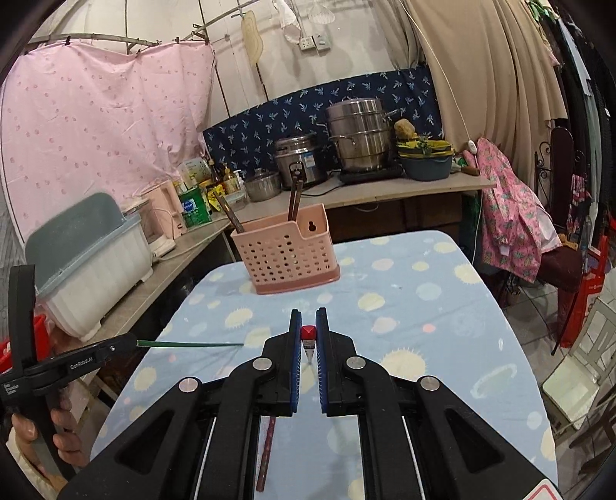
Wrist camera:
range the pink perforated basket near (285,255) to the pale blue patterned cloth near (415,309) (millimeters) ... 255
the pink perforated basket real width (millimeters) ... 181
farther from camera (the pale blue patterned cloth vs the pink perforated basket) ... pink perforated basket
